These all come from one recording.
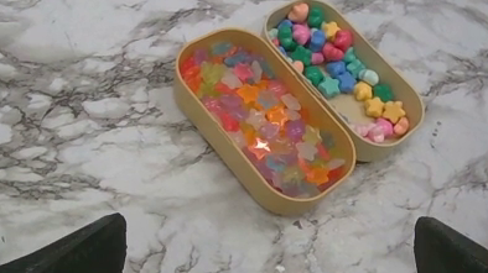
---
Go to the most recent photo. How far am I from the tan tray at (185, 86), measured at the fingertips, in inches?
12.0 inches
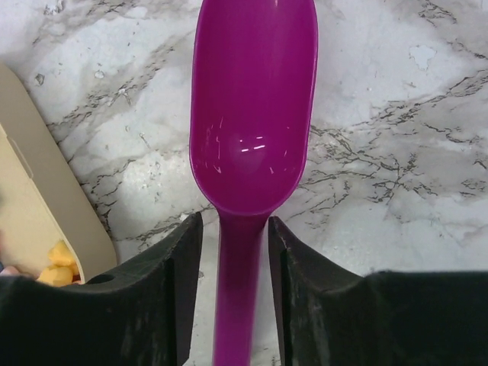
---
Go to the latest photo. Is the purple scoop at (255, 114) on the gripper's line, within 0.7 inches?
no
